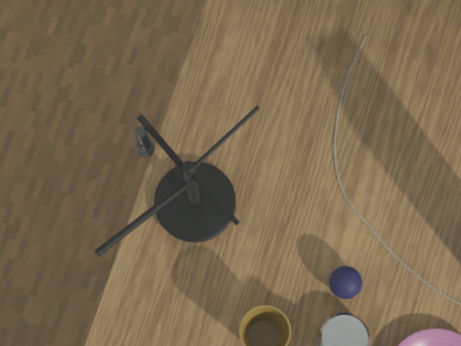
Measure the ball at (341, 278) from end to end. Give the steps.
Physical size ≈ 5.4 cm
Edges: (333, 270), (356, 293)
Size in pixels = √((356 - 333)² + (293 - 270)²) = 33 px
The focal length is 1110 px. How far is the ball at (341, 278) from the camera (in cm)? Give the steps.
Distance from the camera = focal length × physical size / size in pixels = 1110 × 5.4 / 33 = 181.6 cm
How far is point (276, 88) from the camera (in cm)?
199.0
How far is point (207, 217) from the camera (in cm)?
192.0
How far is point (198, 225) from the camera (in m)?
1.92
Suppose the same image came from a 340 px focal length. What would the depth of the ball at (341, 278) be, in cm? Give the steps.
Distance from the camera = focal length × physical size / size in pixels = 340 × 5.4 / 33 = 55.6 cm
